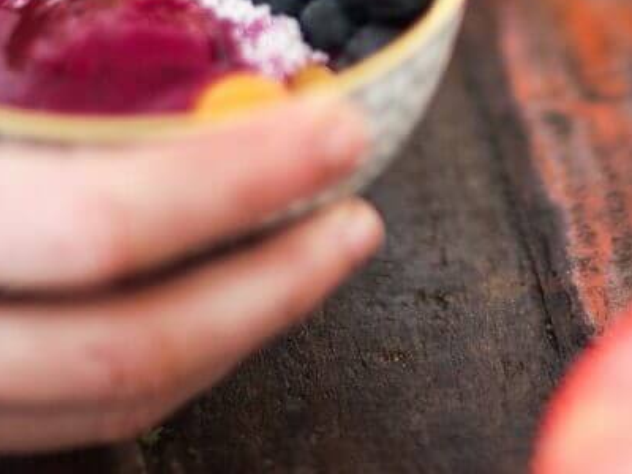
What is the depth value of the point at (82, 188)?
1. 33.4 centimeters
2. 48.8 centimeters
1
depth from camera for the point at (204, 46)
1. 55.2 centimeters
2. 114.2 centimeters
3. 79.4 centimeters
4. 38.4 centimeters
4
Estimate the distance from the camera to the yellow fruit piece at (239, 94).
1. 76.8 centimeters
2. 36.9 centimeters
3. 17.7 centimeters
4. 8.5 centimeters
2
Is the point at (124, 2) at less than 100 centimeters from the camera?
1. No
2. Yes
2
